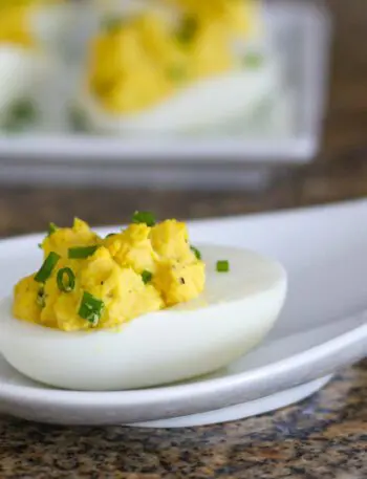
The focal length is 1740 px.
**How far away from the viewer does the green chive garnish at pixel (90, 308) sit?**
0.312 m

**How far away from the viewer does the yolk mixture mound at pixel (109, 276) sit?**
0.314 m

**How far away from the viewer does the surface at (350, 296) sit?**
0.366 m

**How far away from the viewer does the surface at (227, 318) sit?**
0.325 m

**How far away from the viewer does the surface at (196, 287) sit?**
0.325 m

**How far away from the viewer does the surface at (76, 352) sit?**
0.316 m

